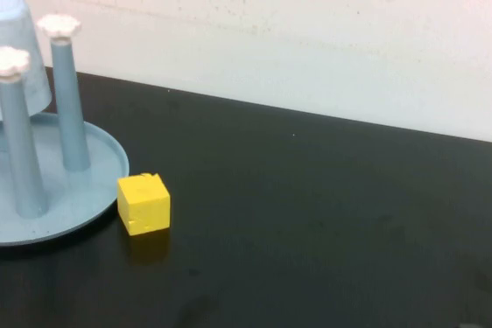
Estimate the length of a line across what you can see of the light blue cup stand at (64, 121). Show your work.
True size ~ 12.9 cm
Opposite edges: (64, 43), (64, 233)
Apparent size = 233 - 43 = 190 px
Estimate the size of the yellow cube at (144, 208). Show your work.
True size ~ 4.2 cm
Opposite edges: (138, 175), (149, 231)
Apparent size = sqrt((149 - 138)**2 + (231 - 175)**2) = 57 px
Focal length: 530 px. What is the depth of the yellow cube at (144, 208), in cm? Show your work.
Depth = focal length * true size / apparent size = 530 * 4.2 / 57 = 39.1 cm
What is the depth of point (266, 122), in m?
0.52
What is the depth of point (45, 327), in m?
0.31
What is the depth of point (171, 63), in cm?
52.9
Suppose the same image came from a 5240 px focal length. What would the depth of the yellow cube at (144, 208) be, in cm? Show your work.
Depth = focal length * true size / apparent size = 5240 * 4.2 / 57 = 386.1 cm
